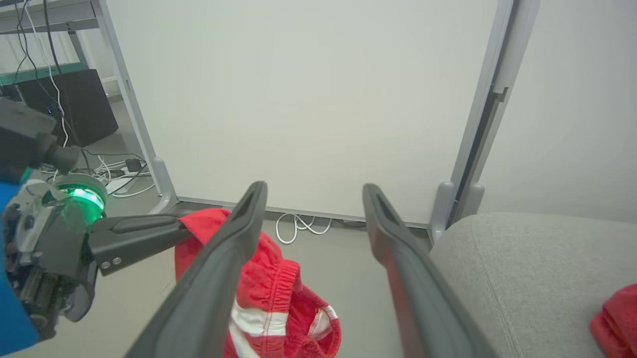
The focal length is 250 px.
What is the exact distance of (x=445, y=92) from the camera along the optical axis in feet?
1.852

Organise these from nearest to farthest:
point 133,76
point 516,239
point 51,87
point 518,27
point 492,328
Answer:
1. point 492,328
2. point 516,239
3. point 518,27
4. point 133,76
5. point 51,87

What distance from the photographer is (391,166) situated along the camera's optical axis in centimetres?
68.9

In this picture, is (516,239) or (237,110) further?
(237,110)

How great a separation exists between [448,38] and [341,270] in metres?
0.645

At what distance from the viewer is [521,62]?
0.501 metres

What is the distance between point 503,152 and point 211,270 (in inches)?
29.41

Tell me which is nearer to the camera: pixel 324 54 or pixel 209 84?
pixel 324 54

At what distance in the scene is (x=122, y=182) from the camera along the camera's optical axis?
1132mm

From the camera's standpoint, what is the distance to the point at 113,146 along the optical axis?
5.106 ft

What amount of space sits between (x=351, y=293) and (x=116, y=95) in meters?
2.693

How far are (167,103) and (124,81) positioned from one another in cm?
14.2

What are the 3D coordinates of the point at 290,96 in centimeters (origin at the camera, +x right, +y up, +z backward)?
(-6.7, 21.3, -64.1)

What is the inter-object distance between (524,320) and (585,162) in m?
0.591

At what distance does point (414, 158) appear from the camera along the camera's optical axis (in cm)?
66.3

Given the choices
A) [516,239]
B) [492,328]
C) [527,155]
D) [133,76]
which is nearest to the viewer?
[492,328]

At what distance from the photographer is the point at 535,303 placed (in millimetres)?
253

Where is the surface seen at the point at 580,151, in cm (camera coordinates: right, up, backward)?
(64.9, 6.1, -56.0)

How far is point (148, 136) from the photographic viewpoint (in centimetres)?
81.0

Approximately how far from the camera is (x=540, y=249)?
0.313 metres

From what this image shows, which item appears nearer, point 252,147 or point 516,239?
point 516,239

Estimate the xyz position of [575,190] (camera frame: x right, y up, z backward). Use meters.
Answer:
(0.690, -0.037, -0.611)

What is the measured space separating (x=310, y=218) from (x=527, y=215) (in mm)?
647
